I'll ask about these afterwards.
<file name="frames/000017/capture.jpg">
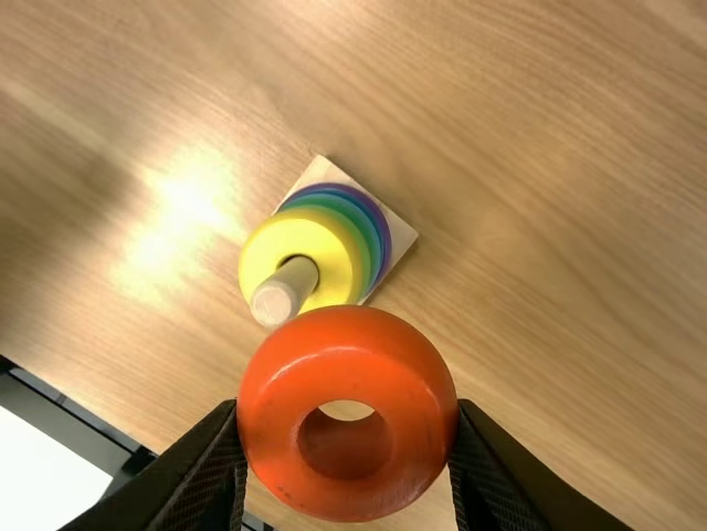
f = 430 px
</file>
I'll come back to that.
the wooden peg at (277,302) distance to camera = 133 mm.
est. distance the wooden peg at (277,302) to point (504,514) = 84 mm.
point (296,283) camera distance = 141 mm.
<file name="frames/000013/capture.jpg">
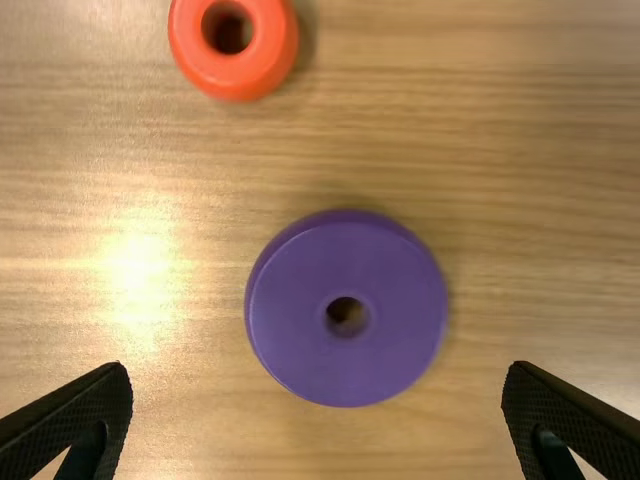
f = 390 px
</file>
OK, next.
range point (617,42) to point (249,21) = 133 mm.
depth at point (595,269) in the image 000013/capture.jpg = 156 mm.
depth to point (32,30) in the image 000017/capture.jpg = 289 mm.
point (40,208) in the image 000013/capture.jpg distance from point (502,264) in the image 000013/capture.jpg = 190 mm.
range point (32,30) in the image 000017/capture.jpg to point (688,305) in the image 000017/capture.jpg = 490 mm.
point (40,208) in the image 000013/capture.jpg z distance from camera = 157 mm.
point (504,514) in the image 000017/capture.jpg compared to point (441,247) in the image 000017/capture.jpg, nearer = Point (504,514) in the image 000017/capture.jpg.
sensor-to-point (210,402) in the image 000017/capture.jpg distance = 322 mm.
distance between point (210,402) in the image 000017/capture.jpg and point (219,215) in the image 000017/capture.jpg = 140 mm.
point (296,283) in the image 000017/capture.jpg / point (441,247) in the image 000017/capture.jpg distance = 178 mm.
